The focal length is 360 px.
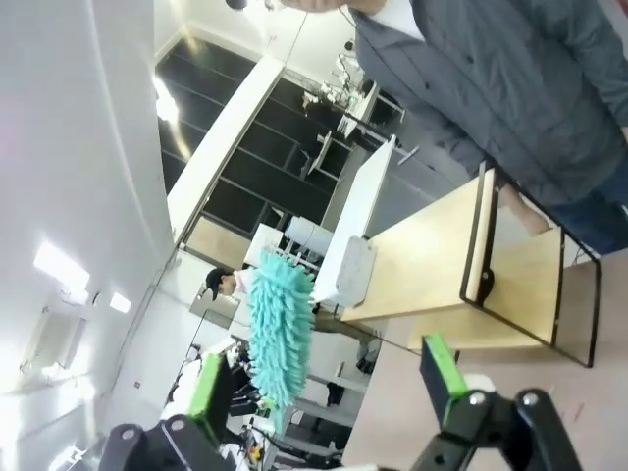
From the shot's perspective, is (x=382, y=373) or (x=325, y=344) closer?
(x=382, y=373)

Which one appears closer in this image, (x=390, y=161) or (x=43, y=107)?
(x=43, y=107)

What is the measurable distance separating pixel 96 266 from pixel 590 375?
136.89 inches

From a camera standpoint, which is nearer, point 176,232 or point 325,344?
point 325,344

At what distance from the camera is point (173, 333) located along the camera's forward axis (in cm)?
566.0

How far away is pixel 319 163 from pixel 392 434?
619.8 cm

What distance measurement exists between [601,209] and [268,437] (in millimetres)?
2239

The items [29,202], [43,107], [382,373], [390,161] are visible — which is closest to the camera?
[382,373]

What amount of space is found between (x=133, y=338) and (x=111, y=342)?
1233mm

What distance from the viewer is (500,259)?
23.70 inches

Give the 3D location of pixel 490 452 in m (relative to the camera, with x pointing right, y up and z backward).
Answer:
(0.355, -0.425, -0.564)

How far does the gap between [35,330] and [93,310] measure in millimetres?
1155

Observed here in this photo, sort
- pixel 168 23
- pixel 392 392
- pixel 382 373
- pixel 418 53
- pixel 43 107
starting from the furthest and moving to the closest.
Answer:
pixel 168 23 → pixel 43 107 → pixel 382 373 → pixel 392 392 → pixel 418 53

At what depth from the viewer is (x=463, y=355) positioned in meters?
0.80

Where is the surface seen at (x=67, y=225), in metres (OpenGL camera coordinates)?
(-1.711, 0.122, -2.026)

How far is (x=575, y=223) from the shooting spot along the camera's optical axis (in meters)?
0.76

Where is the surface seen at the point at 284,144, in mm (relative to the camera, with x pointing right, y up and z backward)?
(-584, 1873, -6561)

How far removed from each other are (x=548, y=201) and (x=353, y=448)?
37.00 inches

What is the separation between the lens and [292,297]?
51.0 centimetres

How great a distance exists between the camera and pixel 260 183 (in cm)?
632.3

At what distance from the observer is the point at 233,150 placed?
20.310 ft

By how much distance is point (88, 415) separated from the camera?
12.999 feet

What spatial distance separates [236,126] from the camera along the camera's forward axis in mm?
6118
